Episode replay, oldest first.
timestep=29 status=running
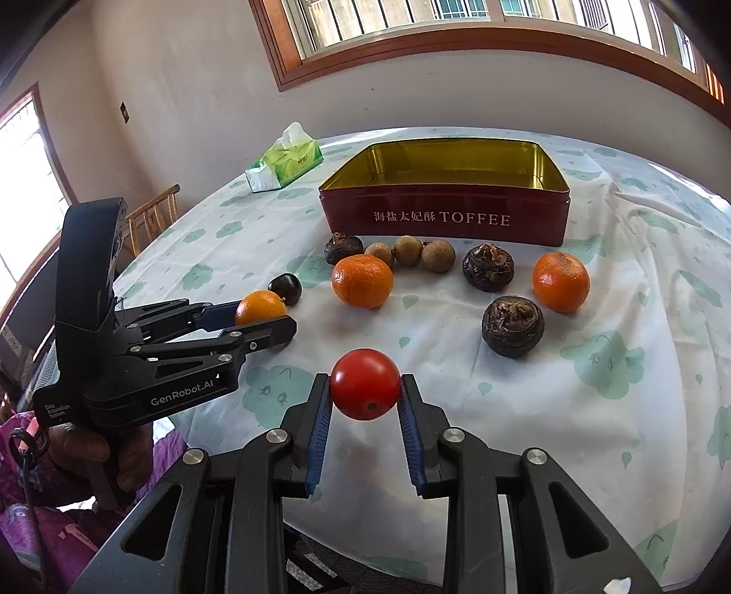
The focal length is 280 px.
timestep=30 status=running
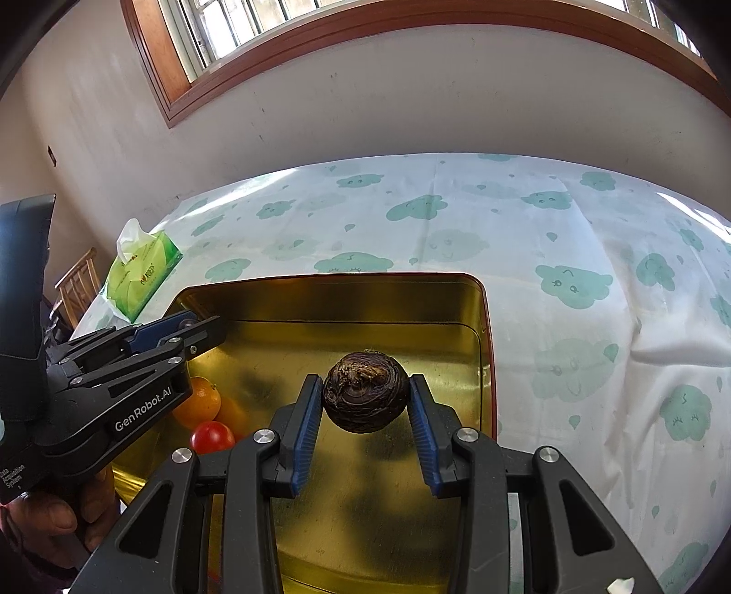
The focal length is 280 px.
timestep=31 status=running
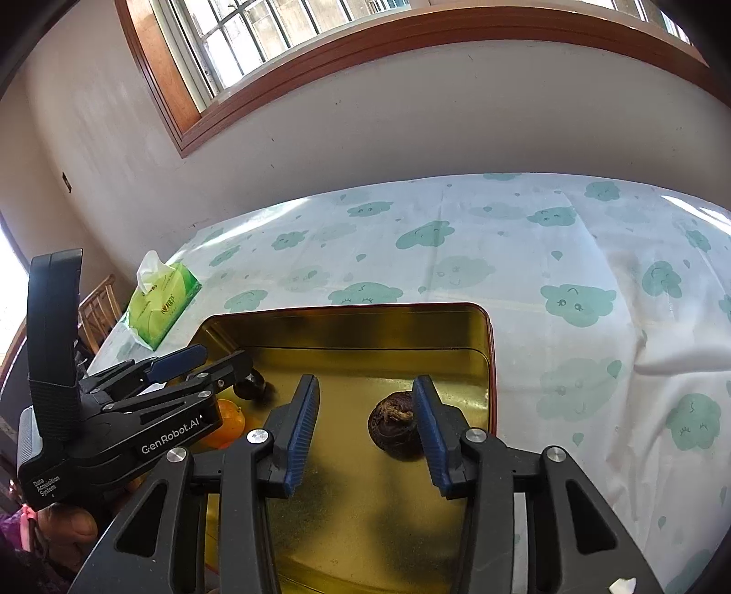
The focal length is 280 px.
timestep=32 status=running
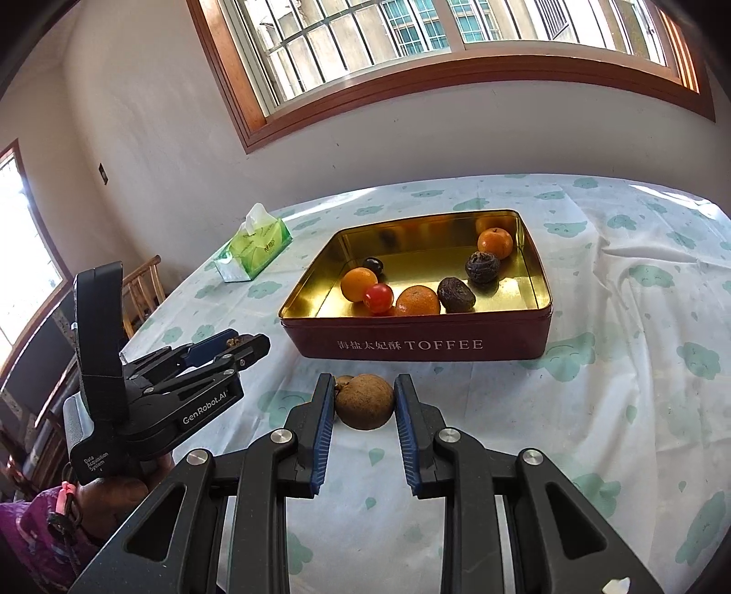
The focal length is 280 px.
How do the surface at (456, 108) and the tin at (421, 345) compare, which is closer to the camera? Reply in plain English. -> The tin at (421, 345) is in front.
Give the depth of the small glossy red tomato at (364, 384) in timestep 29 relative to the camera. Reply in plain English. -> About 10.6 cm.
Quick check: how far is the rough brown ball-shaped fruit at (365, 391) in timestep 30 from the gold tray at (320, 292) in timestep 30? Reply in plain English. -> It comes to 9.4 cm.
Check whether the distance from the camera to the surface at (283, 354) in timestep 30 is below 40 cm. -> yes
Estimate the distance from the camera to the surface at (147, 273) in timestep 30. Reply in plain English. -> Approximately 30.4 cm.
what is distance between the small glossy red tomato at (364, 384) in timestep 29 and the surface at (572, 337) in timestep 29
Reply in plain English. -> I get 13.3 cm.
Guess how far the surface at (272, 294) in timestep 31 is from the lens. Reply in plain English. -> Close to 31.1 cm.
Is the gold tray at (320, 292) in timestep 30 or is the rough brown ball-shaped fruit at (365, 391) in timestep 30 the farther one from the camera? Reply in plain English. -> It would be the gold tray.
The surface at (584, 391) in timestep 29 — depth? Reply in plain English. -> The depth is 11.3 cm.
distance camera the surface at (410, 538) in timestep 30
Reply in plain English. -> That's 10.6 cm.
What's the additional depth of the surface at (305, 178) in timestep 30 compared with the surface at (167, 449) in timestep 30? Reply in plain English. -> The surface at (305, 178) in timestep 30 sits 24.7 cm further back.
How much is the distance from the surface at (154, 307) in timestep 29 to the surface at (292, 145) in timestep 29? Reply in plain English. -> 41.0 cm
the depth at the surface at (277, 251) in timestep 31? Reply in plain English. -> Maybe 38.1 cm.
